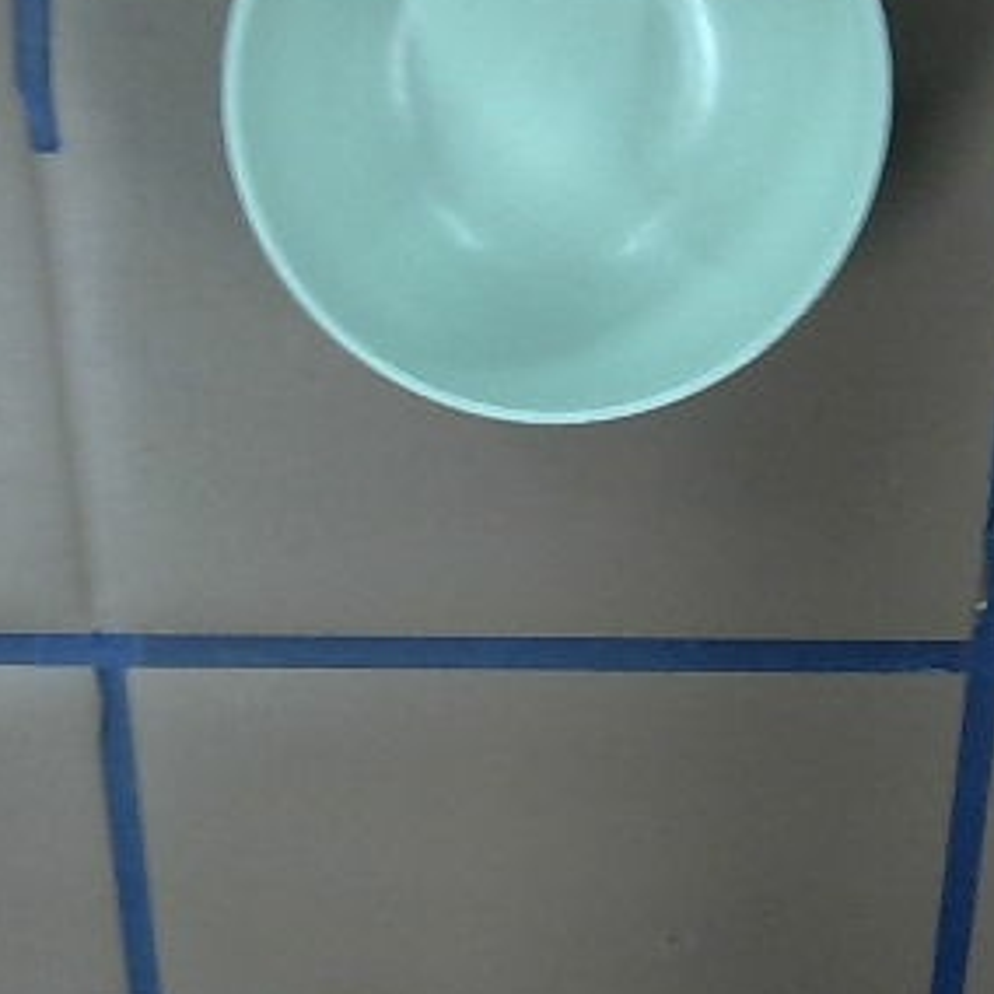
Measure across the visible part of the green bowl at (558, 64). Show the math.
Real size ≈ 13.4 cm
Opposite edges: (225, 89), (890, 89)
Size in the image = 890 - 225 = 665 px
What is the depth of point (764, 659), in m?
0.434
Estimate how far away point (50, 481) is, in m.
0.422
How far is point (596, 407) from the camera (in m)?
0.354
